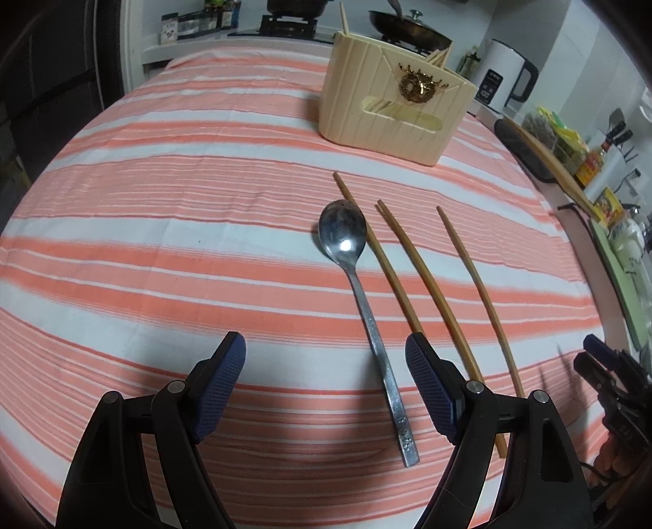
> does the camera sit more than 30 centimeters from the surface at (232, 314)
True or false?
False.
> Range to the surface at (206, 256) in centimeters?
15.5 centimeters.
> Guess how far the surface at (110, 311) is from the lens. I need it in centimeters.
11.8 centimeters.
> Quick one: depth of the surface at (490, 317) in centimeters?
17.8 centimeters.
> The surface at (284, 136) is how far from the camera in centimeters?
24.9 centimeters.
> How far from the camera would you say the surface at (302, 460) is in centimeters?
10.3 centimeters.
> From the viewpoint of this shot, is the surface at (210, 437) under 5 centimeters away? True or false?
False.
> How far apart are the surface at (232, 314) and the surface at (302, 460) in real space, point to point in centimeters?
9.2 centimeters.
